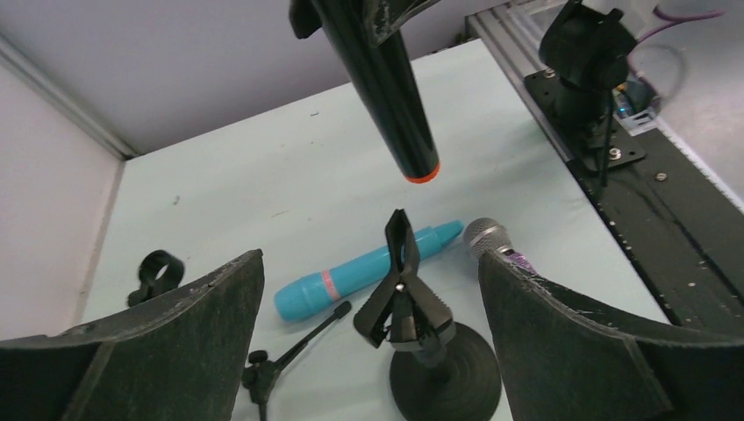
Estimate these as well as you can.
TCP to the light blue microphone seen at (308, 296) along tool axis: 11.8 cm.
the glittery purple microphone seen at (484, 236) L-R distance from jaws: Right by 12.0 cm.
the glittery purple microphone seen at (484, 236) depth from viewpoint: 40.5 cm.
